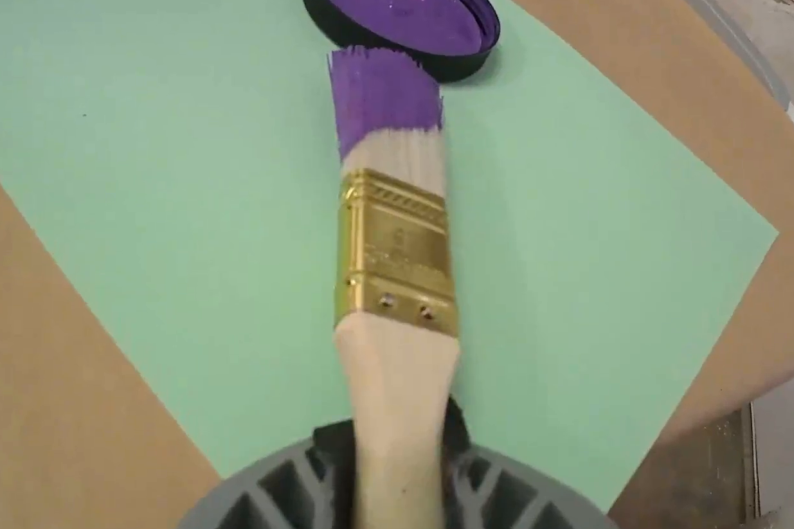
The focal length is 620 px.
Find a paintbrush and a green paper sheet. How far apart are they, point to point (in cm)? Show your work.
Paintbrush: pixel (395, 292), depth ≈ 13.1 cm
Green paper sheet: pixel (143, 93), depth ≈ 15.9 cm
Gap in the image plane ≈ 8.3 cm
Depth gap = 15.9 - 13.1 = 2.8 cm
Distance = sqrt(gap in the image plane^2 + depth gap^2) = sqrt(8.3^2 + 2.8^2) = 8.8 cm
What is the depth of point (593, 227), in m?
0.19
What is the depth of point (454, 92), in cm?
20.9
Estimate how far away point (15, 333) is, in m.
0.11
